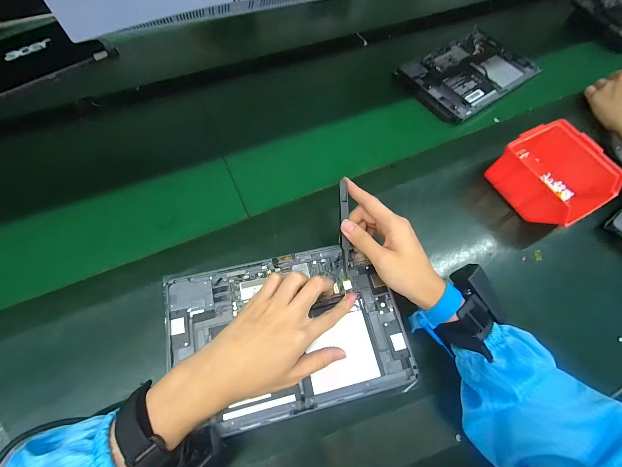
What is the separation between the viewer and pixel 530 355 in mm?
254

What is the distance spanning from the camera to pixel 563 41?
73.1 cm

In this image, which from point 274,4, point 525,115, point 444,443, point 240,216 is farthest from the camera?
point 525,115

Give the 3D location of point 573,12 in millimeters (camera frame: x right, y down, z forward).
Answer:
(699, -589, 712)

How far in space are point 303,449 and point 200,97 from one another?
653 mm

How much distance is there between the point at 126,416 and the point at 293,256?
209 mm

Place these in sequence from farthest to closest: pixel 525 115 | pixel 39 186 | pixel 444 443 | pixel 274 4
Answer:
pixel 39 186 > pixel 525 115 > pixel 274 4 > pixel 444 443

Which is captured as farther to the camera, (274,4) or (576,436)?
(274,4)

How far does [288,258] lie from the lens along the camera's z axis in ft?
1.083

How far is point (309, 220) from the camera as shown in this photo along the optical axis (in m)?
0.388

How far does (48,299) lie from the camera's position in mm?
324

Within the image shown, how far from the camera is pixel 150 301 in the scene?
0.328 meters

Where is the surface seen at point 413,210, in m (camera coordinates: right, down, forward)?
(0.160, -0.036, 0.415)

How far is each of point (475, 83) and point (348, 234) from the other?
0.474 meters

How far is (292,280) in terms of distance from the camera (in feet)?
0.858

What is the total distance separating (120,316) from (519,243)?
557mm

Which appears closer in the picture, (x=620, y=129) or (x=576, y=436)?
(x=576, y=436)

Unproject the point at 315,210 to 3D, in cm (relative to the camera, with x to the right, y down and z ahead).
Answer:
(0.6, -3.4, 39.5)

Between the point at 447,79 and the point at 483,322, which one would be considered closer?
the point at 483,322

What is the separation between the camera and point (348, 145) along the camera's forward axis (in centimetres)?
45.7

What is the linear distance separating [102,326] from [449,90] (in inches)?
26.63

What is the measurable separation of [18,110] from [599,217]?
41.40 inches

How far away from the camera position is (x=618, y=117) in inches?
18.83
